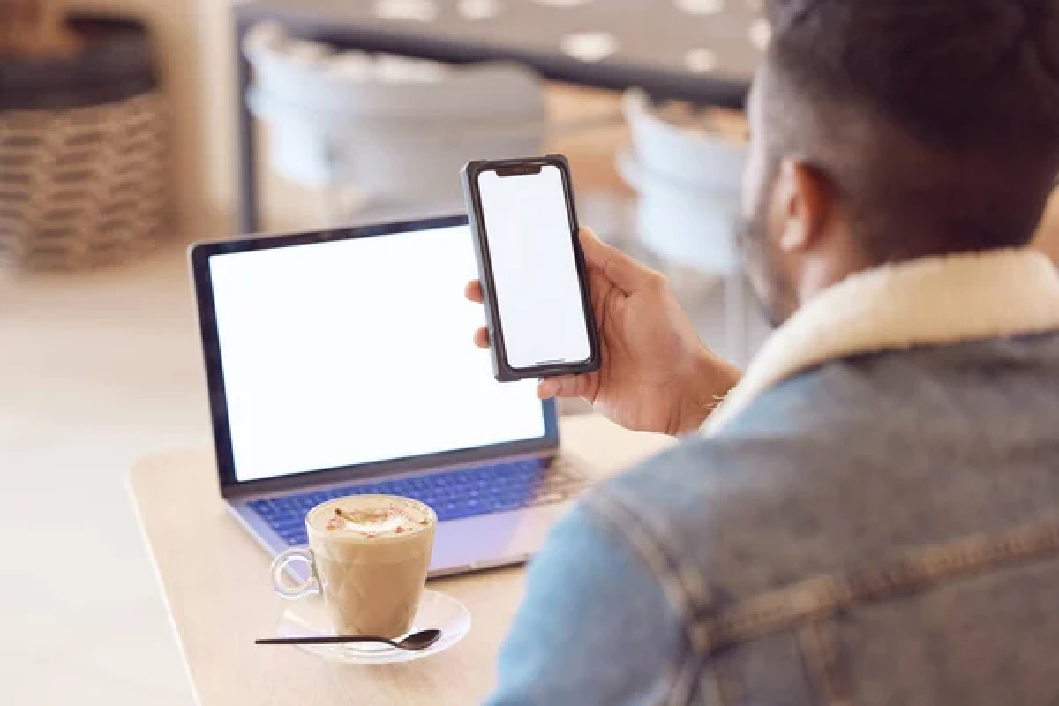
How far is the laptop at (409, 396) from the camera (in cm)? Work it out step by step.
Endpoints: (210, 411), (557, 411)
Actual span: about 25.5 cm
Span in the image = 557 - 210 = 347 px
Focal length: about 2520 px
Distance from the camera = focal length * actual span / span in the image = 2520 * 25.5 / 347 = 185.2 cm
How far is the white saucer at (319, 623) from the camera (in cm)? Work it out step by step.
Endpoints: (278, 632), (471, 622)
Actual span: about 12.4 cm
Span in the image = sqrt((471 - 278)^2 + (632 - 622)^2) = 193 px
Distance from the camera = focal length * actual span / span in the image = 2520 * 12.4 / 193 = 161.9 cm
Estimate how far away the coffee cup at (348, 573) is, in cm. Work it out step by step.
Endpoints: (270, 567), (429, 566)
Actual span: about 10.1 cm
Span in the image = sqrt((429 - 270)^2 + (567 - 566)^2) = 159 px
Distance from the camera = focal length * actual span / span in the image = 2520 * 10.1 / 159 = 160.1 cm
